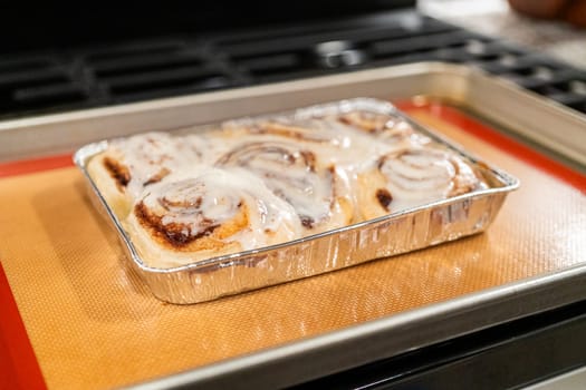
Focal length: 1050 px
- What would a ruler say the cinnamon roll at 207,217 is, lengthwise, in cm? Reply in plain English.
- The physical length of the cinnamon roll at 207,217 comes to roughly 10.8 centimetres.
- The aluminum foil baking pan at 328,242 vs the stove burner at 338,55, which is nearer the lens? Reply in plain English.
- Looking at the aluminum foil baking pan at 328,242 and the stove burner at 338,55, the camera sits closer to the aluminum foil baking pan.
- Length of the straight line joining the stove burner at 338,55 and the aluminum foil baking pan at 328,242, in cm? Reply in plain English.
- The direct distance between the stove burner at 338,55 and the aluminum foil baking pan at 328,242 works out to 39.0 centimetres.
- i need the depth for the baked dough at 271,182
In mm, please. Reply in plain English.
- Looking through the camera, the baked dough at 271,182 is about 728 millimetres away.
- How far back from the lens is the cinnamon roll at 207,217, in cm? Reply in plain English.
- The cinnamon roll at 207,217 has a depth from the camera of 67.7 centimetres.
